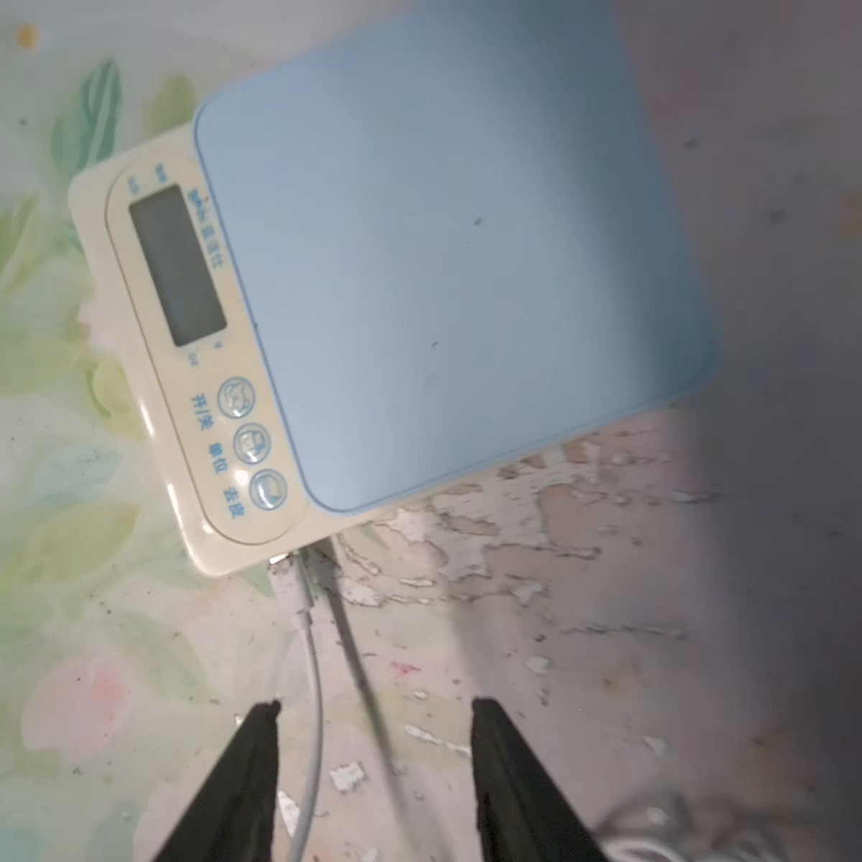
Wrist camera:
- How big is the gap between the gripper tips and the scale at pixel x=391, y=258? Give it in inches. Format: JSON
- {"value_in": 4.7}
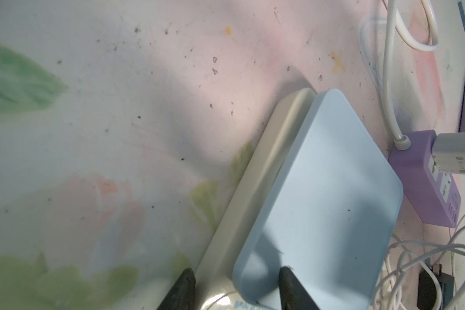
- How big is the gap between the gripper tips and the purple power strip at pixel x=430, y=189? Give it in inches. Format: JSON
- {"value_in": 10.1}
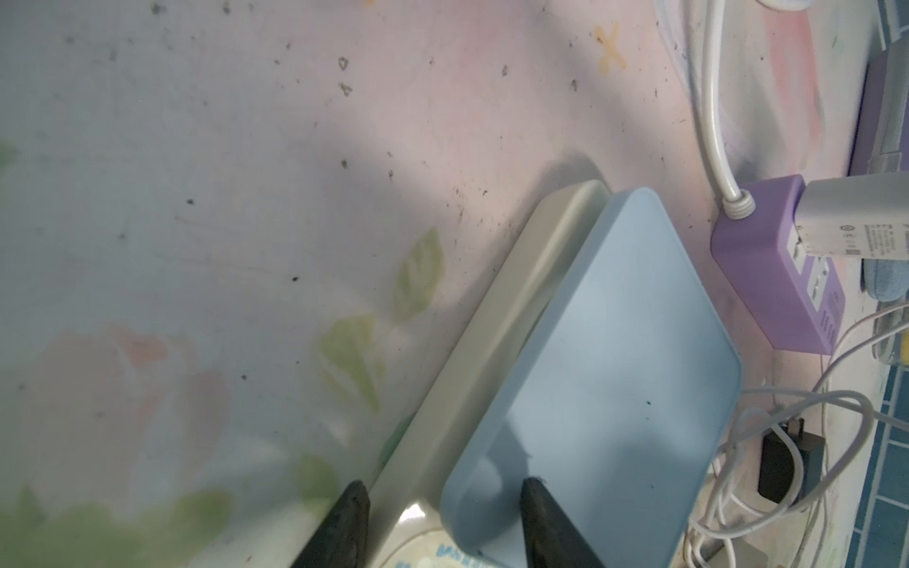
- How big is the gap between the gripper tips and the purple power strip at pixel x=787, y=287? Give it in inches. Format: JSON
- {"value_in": 9.6}
